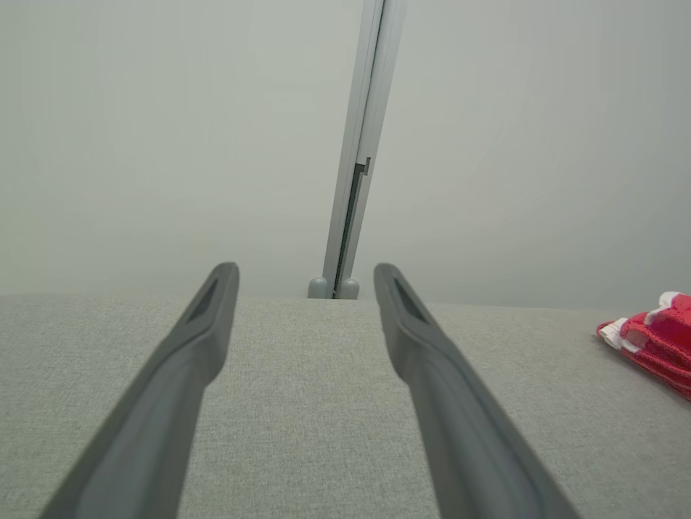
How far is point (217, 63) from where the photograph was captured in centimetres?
57.2

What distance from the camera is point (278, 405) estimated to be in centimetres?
28.6

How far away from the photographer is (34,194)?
610 mm

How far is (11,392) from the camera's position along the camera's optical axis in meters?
0.252

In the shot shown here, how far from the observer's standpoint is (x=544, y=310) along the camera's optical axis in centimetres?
54.3

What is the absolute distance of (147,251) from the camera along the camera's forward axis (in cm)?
69.7

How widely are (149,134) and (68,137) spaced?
14.3 cm

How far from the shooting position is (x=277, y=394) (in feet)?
0.976

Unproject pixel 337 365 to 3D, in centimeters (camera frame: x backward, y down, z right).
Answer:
(-34.3, 10.1, -0.8)

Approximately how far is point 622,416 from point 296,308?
0.336 metres

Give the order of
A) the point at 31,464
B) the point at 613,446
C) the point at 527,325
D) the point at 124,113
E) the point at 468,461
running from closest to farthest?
the point at 468,461 < the point at 31,464 < the point at 613,446 < the point at 527,325 < the point at 124,113

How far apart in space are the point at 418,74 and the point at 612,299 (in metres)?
0.775

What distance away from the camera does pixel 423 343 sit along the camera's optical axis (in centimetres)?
7.6

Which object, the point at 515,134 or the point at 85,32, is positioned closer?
the point at 85,32

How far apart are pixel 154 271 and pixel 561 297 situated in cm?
96.3

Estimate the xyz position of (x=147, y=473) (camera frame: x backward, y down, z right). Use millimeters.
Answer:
(-54, 34, -31)

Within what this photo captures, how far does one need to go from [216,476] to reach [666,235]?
1103 millimetres

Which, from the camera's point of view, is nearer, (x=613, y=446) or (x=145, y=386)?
(x=145, y=386)

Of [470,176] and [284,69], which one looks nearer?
[284,69]

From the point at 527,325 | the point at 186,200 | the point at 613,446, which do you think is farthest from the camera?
the point at 186,200

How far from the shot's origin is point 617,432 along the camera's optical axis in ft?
1.043

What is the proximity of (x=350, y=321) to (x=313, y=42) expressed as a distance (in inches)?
18.52

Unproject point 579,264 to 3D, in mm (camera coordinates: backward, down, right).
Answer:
(-894, 11, 557)
